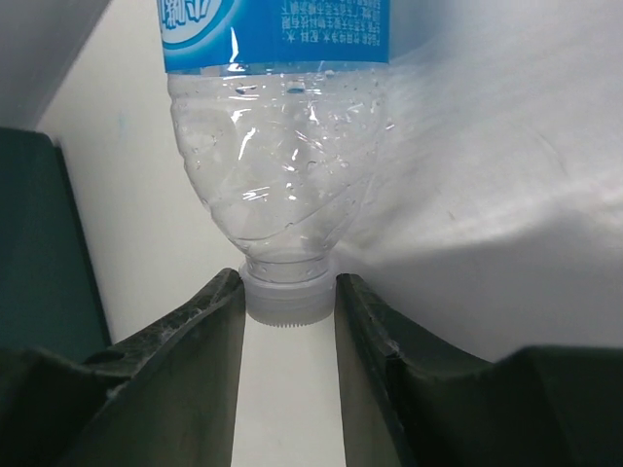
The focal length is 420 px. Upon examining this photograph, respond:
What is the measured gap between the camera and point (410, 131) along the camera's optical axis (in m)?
0.132

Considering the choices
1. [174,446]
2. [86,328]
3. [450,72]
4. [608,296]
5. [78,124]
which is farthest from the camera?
[78,124]

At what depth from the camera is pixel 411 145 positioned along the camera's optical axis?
133mm

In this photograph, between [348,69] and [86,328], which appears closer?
[348,69]

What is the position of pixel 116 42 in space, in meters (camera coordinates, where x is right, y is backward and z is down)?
(-0.127, -0.267, -0.125)

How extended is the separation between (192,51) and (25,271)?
0.849 feet

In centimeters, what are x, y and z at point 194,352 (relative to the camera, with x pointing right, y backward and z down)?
(-2.2, -7.9, 2.3)

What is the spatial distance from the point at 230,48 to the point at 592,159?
0.090 meters

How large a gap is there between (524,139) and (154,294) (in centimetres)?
21.6

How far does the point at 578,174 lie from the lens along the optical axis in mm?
103

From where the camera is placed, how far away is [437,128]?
126 millimetres

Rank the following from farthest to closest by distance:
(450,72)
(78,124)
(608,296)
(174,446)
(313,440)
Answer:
1. (78,124)
2. (313,440)
3. (450,72)
4. (608,296)
5. (174,446)

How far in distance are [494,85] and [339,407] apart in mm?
122

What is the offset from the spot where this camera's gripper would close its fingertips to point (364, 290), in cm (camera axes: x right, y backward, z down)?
(2.3, 2.7, -0.1)

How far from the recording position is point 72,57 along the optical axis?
1.074 feet

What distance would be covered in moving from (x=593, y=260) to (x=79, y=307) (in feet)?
1.019

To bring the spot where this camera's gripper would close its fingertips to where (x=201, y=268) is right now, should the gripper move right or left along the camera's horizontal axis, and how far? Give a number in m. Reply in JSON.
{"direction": "left", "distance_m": 0.049}

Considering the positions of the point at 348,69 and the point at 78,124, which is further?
the point at 78,124

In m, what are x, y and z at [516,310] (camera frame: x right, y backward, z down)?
(0.055, -0.115, 0.021)

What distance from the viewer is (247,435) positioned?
0.199 metres

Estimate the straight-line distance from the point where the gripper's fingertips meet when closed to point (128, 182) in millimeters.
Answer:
169

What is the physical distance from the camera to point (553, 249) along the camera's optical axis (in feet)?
0.355

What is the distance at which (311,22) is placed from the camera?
96 millimetres

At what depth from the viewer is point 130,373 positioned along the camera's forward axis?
0.200ft

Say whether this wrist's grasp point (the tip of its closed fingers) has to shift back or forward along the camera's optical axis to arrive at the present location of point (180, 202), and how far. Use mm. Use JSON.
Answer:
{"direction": "forward", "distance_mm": 75}
